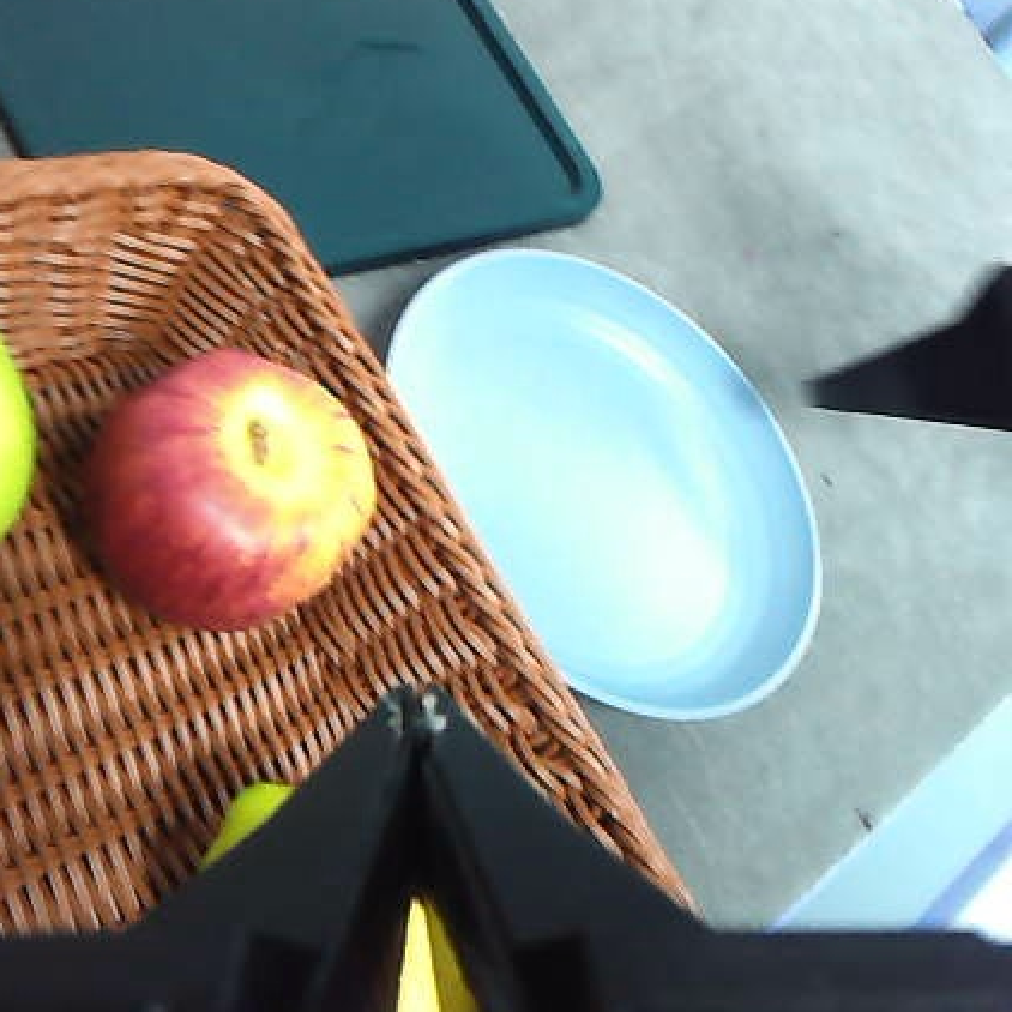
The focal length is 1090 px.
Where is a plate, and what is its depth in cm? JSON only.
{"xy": [619, 466], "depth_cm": 45.6}
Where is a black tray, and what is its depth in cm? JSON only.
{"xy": [358, 80], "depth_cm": 48.3}
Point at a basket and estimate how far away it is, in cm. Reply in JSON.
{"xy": [27, 751], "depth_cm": 28.3}
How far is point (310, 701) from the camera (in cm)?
32.9
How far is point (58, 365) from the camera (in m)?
0.34
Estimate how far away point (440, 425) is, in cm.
41.6
